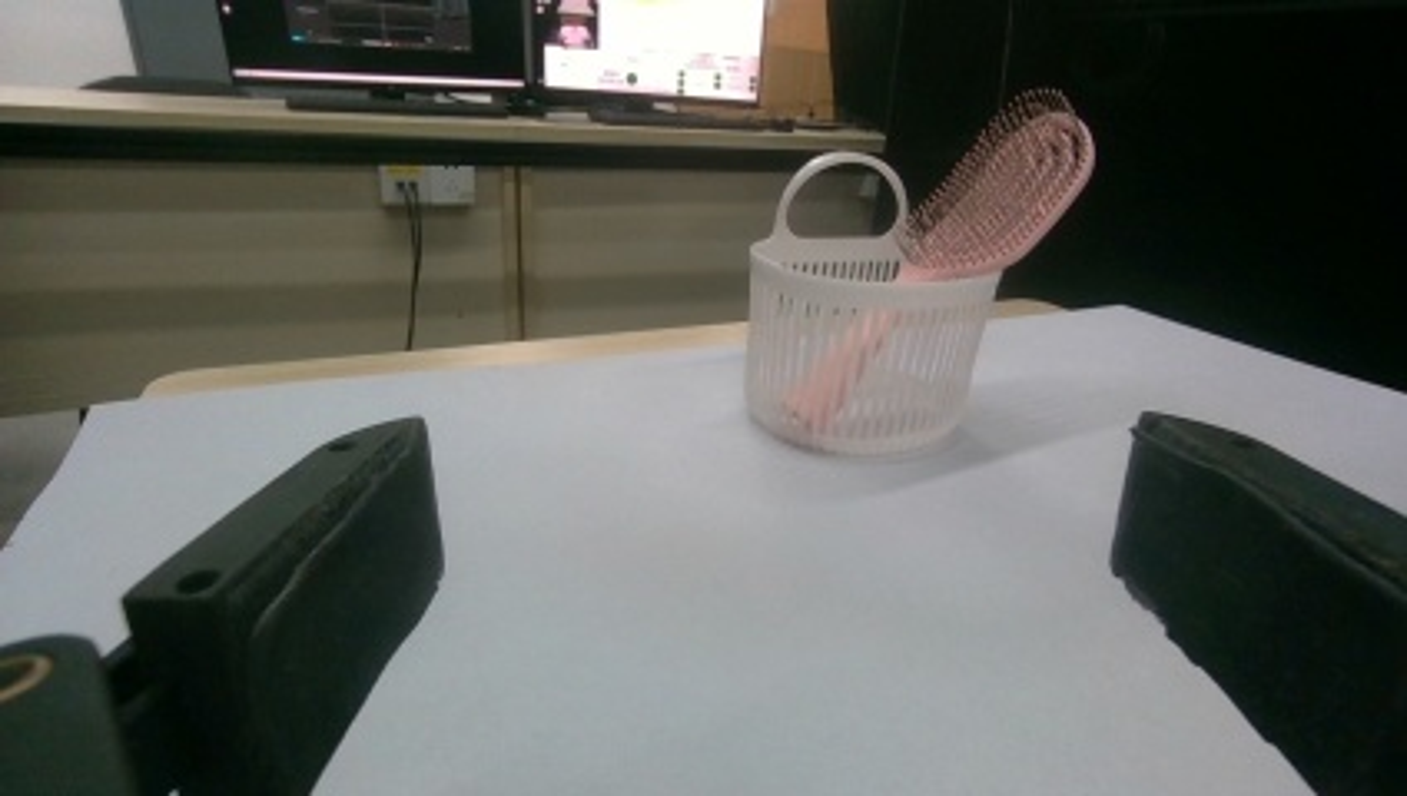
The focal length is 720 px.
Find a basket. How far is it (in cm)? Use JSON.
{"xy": [861, 339], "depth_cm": 33.7}
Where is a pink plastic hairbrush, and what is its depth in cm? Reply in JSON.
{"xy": [1003, 197], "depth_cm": 36.9}
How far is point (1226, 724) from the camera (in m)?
0.22
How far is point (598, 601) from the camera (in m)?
0.26
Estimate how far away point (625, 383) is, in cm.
42.9
